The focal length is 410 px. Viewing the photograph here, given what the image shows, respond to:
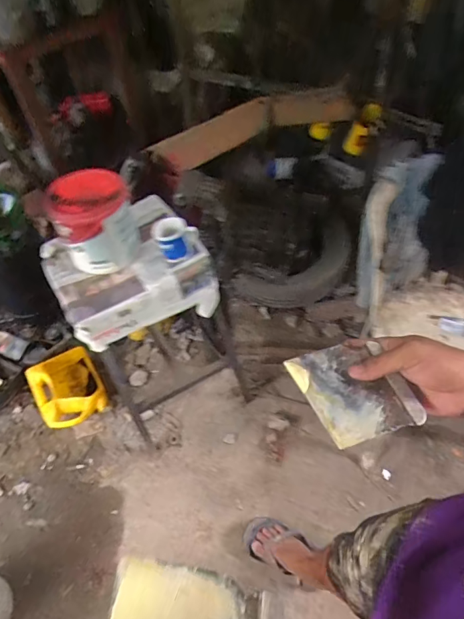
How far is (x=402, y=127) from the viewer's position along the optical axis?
5.094ft

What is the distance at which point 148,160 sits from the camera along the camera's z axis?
2.097 meters

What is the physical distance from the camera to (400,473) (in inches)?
52.80

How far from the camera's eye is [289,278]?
174.7cm

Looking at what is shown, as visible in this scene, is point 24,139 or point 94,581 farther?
point 24,139

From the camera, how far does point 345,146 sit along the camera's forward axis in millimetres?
1691

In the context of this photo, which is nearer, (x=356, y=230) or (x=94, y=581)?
(x=94, y=581)

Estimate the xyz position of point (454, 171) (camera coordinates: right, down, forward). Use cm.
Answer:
(55.9, -34.7, 103.0)

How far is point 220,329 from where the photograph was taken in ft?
5.791

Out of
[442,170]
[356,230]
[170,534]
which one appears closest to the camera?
[442,170]

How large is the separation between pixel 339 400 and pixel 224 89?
1.674 metres

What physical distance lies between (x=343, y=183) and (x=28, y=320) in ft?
5.397

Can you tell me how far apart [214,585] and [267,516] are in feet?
3.694

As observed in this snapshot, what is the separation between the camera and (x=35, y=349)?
65.35 inches

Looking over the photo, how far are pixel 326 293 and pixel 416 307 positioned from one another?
0.541 m

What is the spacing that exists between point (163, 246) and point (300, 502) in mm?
932

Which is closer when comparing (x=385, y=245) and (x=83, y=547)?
(x=385, y=245)

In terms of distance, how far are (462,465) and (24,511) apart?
1.432 metres

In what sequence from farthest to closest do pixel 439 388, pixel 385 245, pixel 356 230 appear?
pixel 356 230, pixel 385 245, pixel 439 388

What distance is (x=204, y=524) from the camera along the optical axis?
1306 mm

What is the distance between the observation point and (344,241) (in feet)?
5.439

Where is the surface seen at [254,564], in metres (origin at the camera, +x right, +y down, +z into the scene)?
(0.068, 0.773, 1.241)

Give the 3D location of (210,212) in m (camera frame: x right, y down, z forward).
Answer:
(-0.080, -0.370, 1.556)
